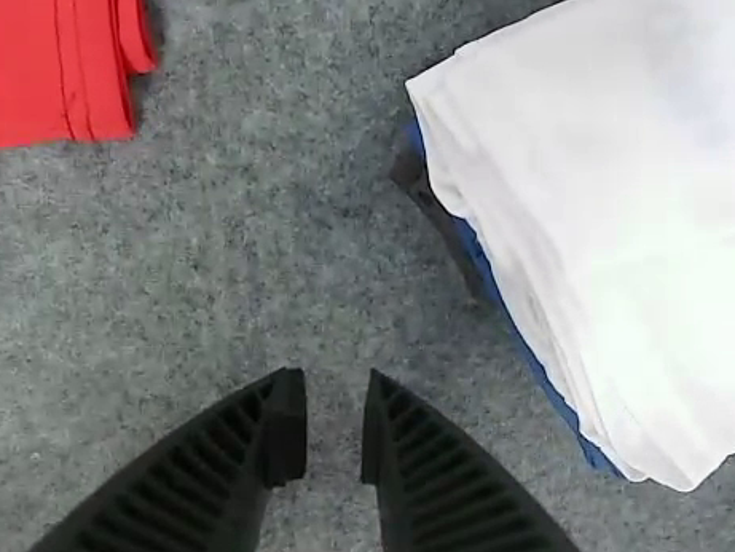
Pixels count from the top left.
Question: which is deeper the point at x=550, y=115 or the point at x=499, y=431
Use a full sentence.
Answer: From the camera's viewpoint, the farther of the point at x=550, y=115 and the point at x=499, y=431 is the point at x=499, y=431.

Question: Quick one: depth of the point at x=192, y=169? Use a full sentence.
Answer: The point at x=192, y=169 lies at roughly 0.246 m from the camera.

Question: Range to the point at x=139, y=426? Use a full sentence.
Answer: The scene depth at the point at x=139, y=426 is 0.257 m.

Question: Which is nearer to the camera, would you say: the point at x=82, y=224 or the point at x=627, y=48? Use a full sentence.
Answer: Looking at the point at x=82, y=224 and the point at x=627, y=48, the camera sits closer to the point at x=627, y=48.

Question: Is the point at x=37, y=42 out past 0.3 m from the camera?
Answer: No

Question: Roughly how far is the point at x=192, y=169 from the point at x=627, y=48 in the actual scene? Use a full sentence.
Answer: Going straight from the point at x=192, y=169 to the point at x=627, y=48 covers 0.143 m.

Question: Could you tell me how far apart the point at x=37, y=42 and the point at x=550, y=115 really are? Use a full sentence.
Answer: The segment joining the point at x=37, y=42 and the point at x=550, y=115 has a length of 0.160 m.

